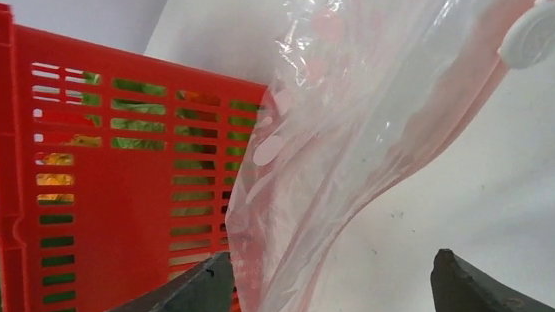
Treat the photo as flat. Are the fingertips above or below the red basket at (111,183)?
below
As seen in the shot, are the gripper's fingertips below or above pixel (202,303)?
above
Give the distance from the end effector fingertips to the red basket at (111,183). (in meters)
about 0.262 m
